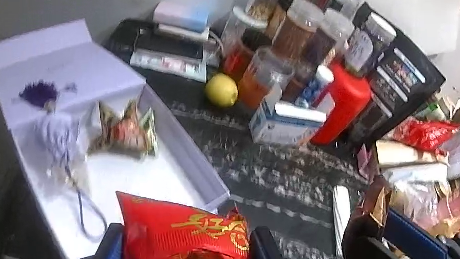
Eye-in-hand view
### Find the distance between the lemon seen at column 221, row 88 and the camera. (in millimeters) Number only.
528

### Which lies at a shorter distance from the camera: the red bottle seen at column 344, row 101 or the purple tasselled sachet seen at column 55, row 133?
purple tasselled sachet

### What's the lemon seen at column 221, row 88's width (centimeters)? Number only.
6.3

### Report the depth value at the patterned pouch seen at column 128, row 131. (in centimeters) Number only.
39.8

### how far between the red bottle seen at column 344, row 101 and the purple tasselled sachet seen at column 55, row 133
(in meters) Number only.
0.465

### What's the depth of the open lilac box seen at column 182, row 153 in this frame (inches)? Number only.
17.6

